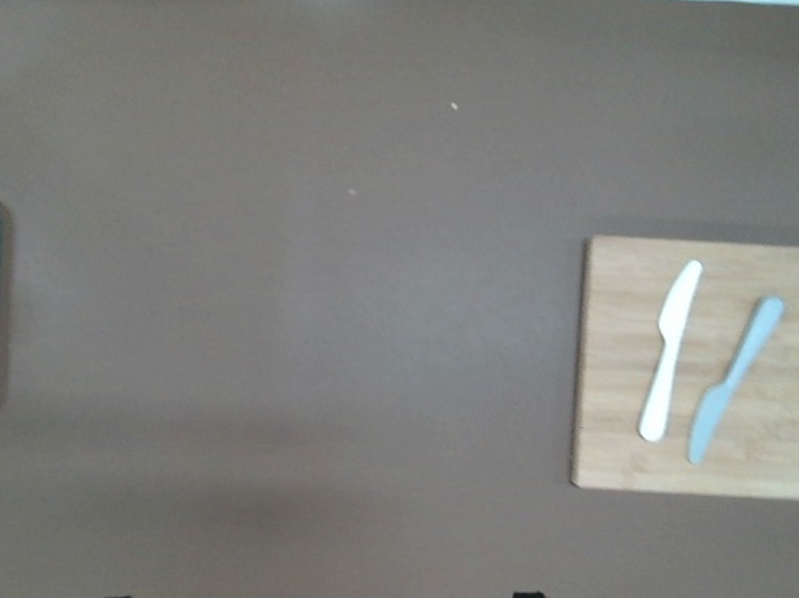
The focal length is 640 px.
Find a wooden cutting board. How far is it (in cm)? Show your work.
Position in the image: (778, 445)
Edge pixels: (730, 495), (744, 245)
Size in the image = sqrt((744 - 730)**2 + (495 - 245)**2) = 250 px
Actual size ~ 23.8 cm
Distance = focal length * actual size / size in the image = 640 * 23.8 / 250 = 60.9 cm
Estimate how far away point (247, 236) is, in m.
0.610
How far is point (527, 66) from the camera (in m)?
0.604
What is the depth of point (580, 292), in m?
0.611
